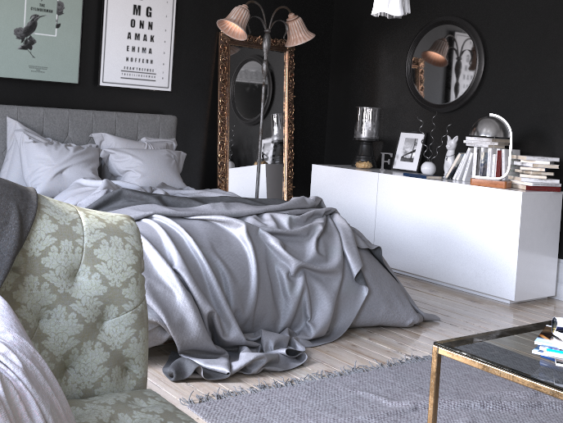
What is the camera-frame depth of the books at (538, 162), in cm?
589.7
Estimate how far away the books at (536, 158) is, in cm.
588.0
